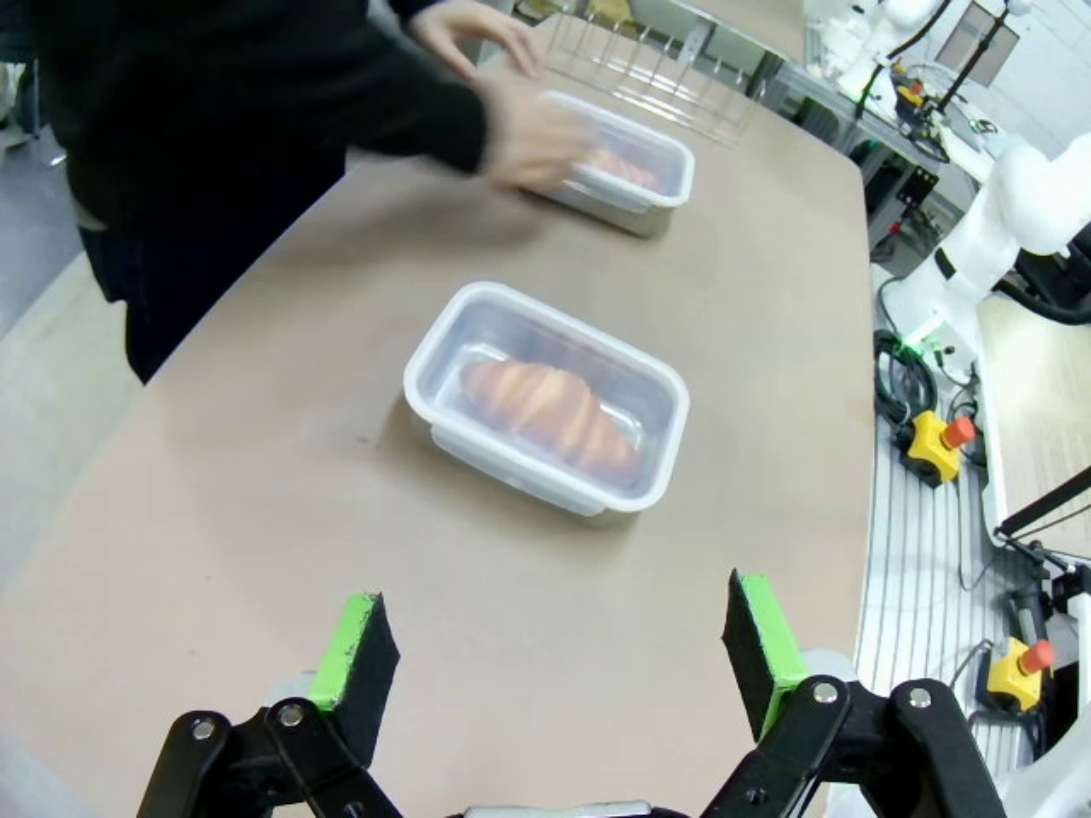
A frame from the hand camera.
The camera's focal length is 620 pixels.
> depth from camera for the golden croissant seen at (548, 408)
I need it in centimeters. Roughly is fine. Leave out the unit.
44
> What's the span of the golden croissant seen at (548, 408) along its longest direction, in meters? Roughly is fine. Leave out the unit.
0.15
